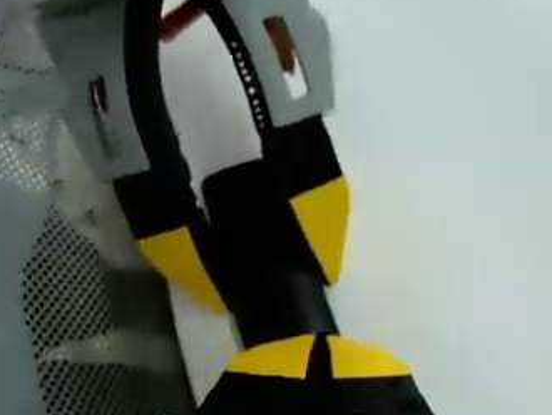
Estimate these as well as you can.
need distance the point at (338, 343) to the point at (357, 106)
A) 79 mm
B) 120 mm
B) 120 mm
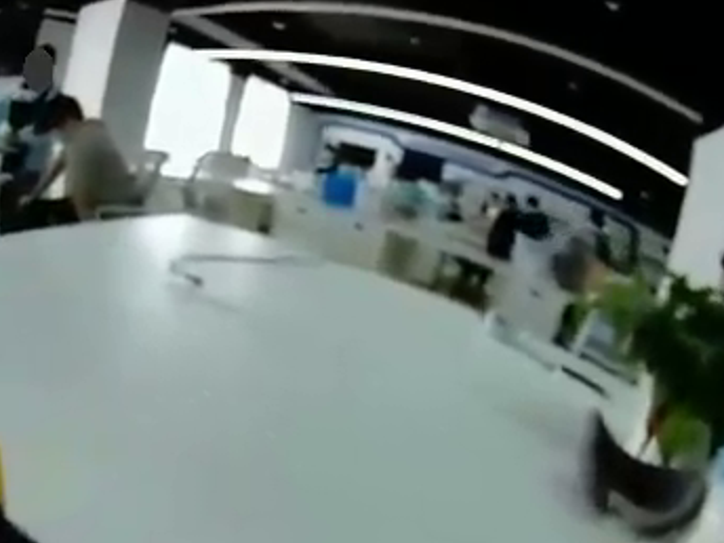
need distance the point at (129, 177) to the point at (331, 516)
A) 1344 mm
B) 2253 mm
B) 2253 mm
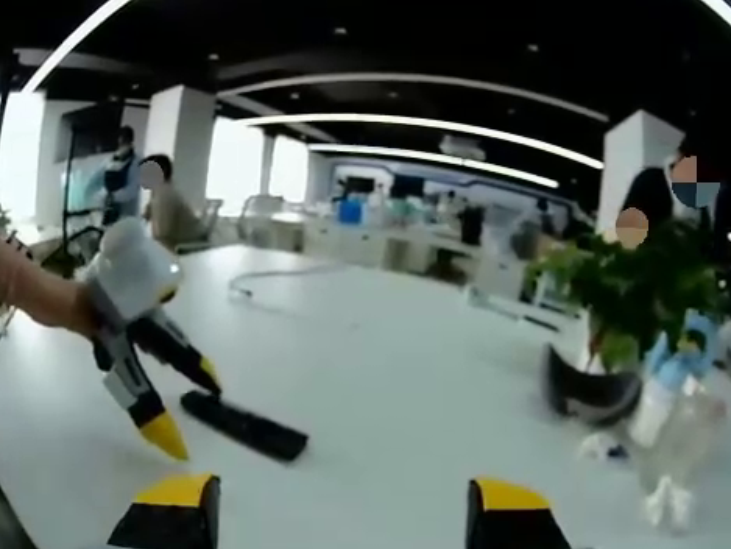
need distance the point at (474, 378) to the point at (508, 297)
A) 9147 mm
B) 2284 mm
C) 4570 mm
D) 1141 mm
B) 2284 mm
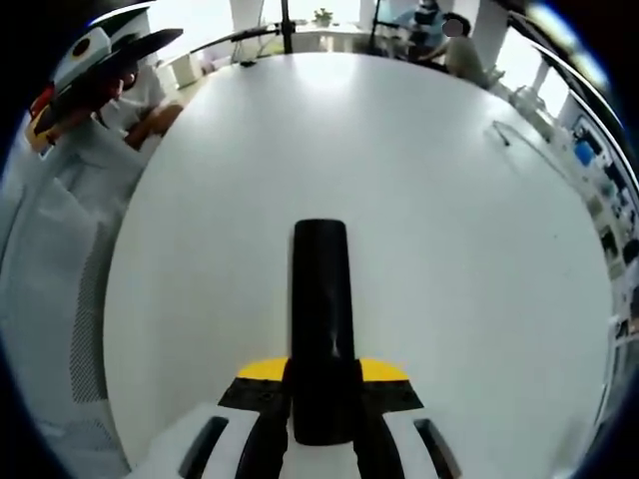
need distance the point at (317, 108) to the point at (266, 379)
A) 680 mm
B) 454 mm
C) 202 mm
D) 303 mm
D) 303 mm
